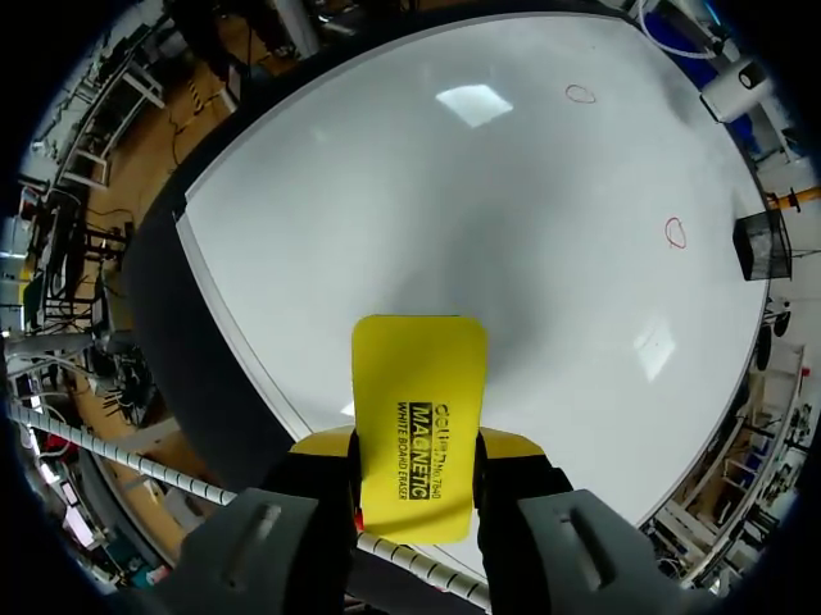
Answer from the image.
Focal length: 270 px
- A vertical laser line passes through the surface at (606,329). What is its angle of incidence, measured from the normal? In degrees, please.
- roughly 0 degrees
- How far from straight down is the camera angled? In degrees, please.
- roughly 3 degrees
